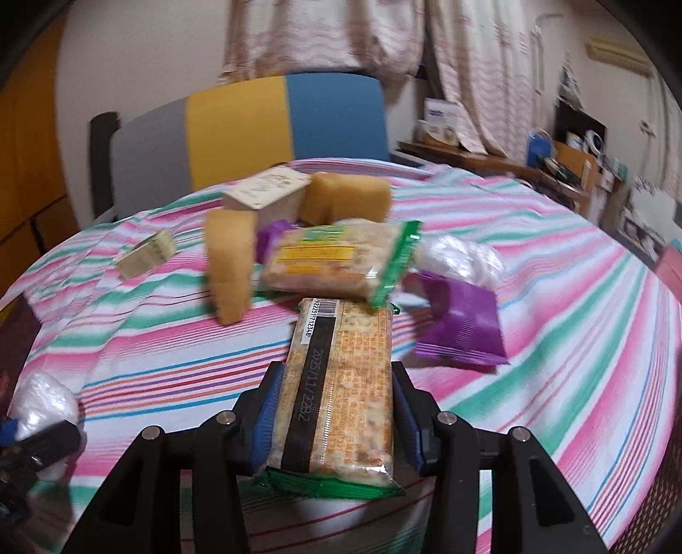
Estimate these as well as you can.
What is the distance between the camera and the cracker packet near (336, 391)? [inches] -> Roughly 4.0 in.
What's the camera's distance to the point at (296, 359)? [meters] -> Roughly 0.115 m.
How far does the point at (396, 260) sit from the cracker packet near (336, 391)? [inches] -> Roughly 3.2 in.
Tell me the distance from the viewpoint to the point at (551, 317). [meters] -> Roughly 0.157 m.
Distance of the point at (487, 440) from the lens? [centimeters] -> Roughly 6.5 cm.
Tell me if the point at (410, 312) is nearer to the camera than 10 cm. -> No.
